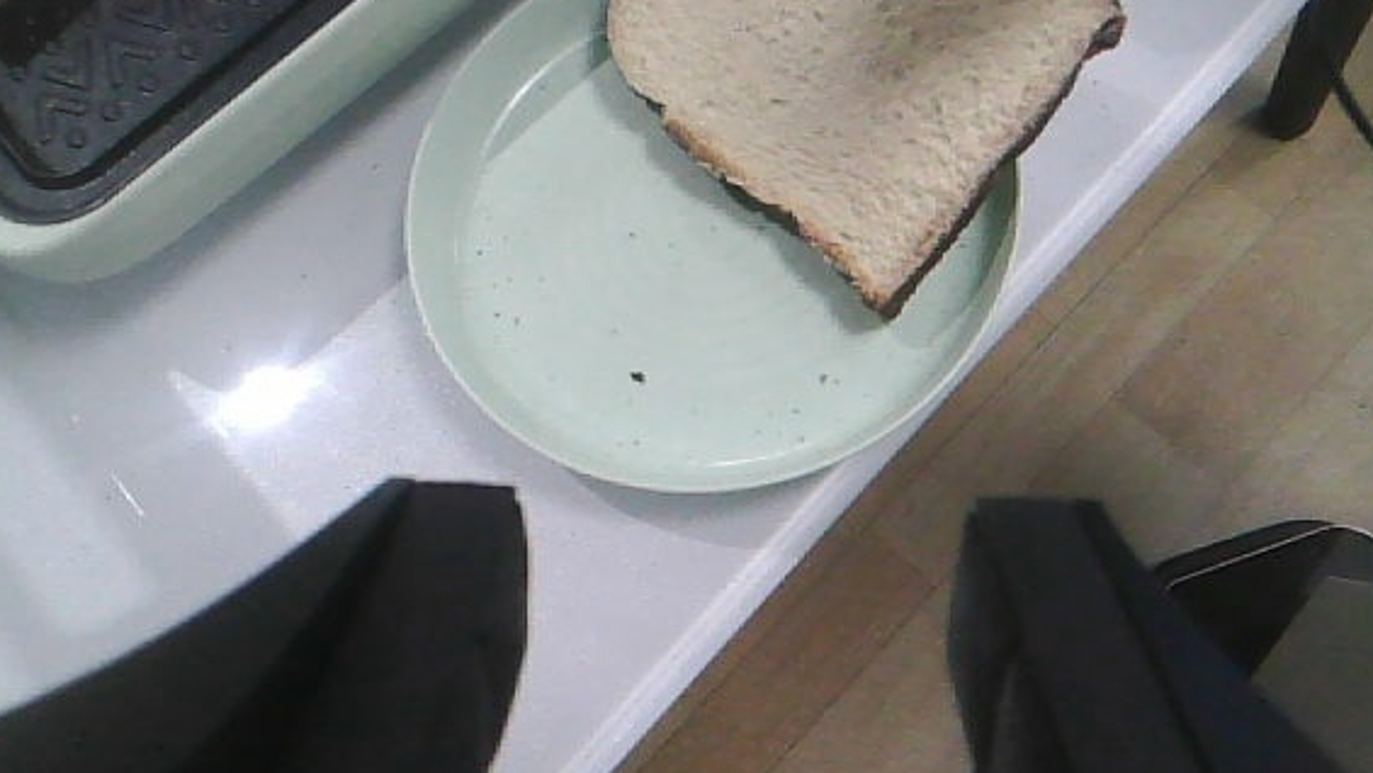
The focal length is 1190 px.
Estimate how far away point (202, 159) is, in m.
0.342
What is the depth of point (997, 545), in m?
0.103
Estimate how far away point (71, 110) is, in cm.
34.9
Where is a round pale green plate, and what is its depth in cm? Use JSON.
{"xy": [640, 326], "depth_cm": 36.2}
